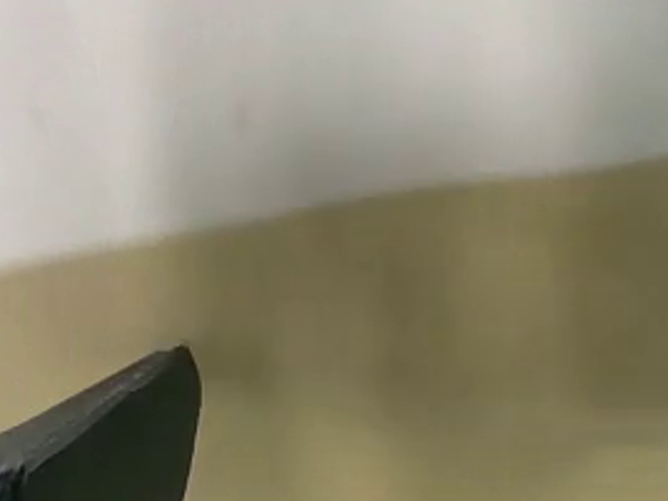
shallower of the point at (11, 395) and the point at (108, 444) - The point at (108, 444)
shallower of the point at (594, 317) and the point at (85, 11) - The point at (594, 317)
shallower of the point at (16, 158) and the point at (626, 245) - The point at (626, 245)
